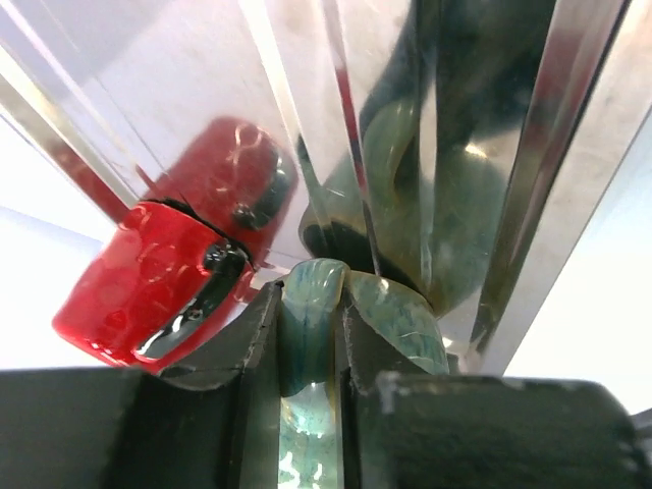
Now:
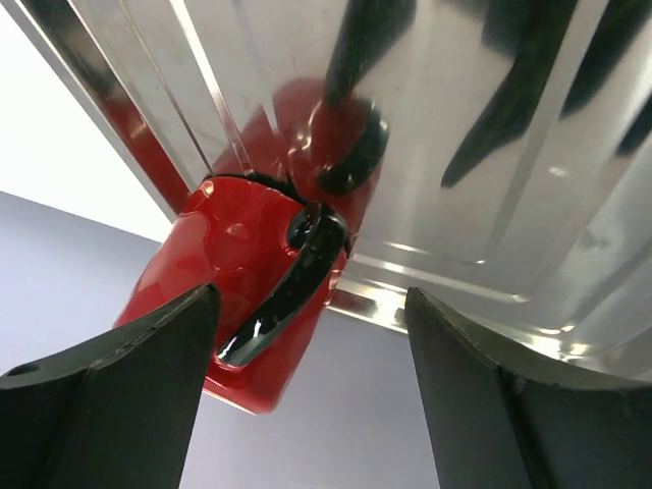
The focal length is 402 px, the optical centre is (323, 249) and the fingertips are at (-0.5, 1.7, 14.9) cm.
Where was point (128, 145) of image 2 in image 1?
[70, 175]
